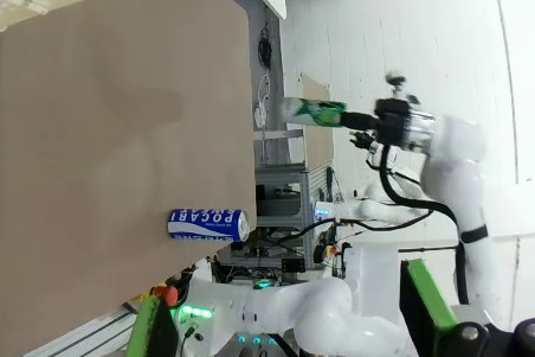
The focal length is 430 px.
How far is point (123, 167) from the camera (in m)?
0.599
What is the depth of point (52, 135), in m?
0.464
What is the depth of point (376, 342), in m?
0.812
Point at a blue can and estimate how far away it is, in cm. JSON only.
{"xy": [225, 224], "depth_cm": 67.4}
